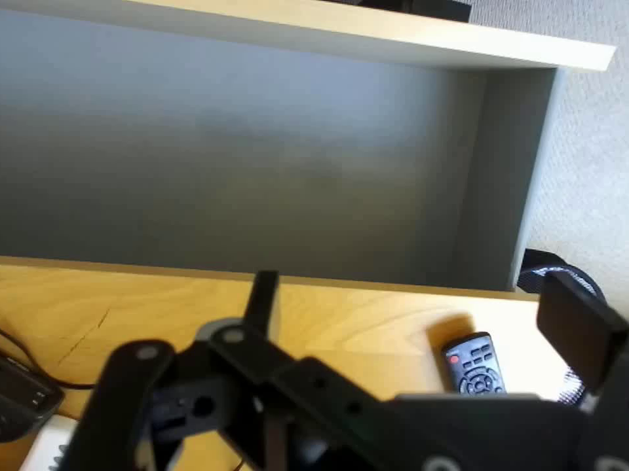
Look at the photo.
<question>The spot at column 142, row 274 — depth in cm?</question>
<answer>42.4</answer>
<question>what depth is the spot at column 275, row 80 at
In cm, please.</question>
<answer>60.1</answer>
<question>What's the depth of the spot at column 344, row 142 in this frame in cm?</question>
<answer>63.4</answer>
